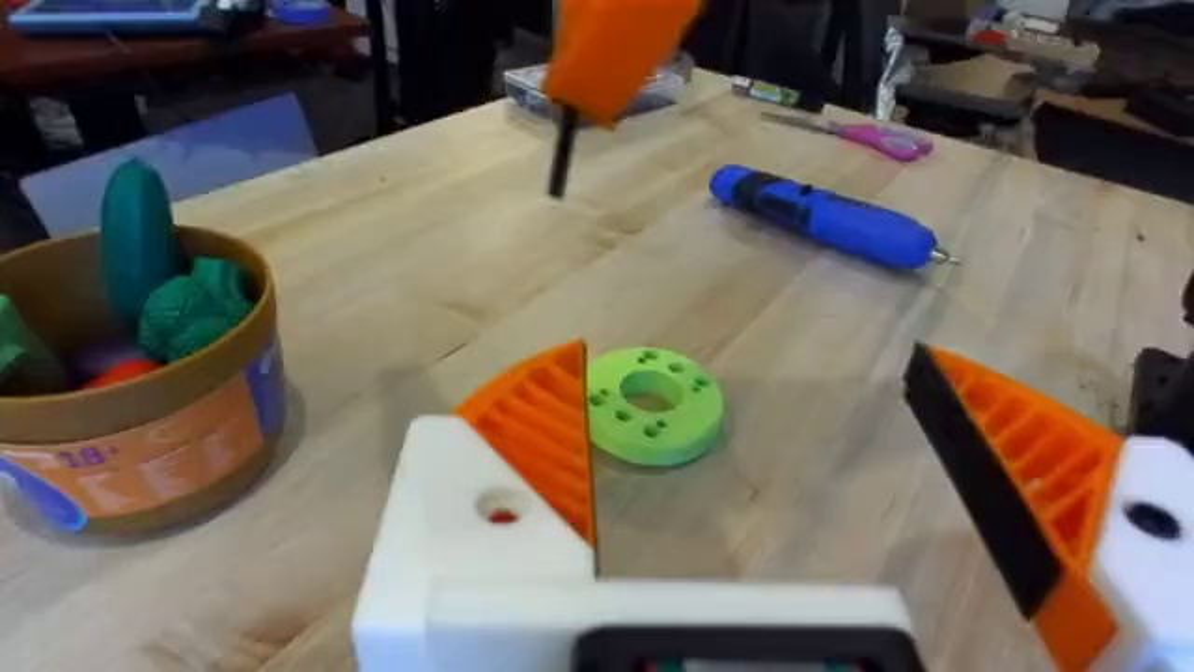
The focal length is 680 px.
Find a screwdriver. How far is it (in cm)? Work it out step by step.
Position in the image: (855, 226)
Endpoints: (712, 180), (960, 262)
Apparent span = sqrt((960 - 712)**2 + (262 - 180)**2) = 261 px
Real span ~ 23.5 cm
Depth = focal length * real span / apparent span = 680 * 23.5 / 261 = 61.2 cm
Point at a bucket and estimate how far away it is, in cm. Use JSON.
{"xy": [131, 454], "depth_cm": 28.2}
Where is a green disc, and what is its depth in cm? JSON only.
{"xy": [657, 402], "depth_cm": 42.4}
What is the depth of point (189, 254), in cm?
35.6
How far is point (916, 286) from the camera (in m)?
0.57
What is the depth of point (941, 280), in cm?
58.3
